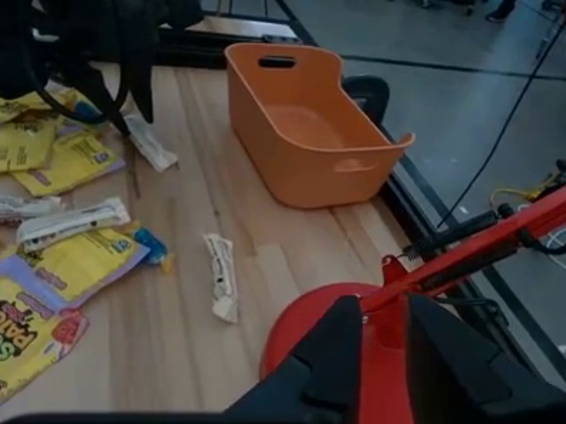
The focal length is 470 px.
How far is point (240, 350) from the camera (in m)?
0.324
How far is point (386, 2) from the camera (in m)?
4.231
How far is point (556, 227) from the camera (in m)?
0.275
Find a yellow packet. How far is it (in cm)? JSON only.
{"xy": [85, 159], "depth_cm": 41.0}
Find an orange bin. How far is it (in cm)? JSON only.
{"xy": [324, 155], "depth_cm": 39.5}
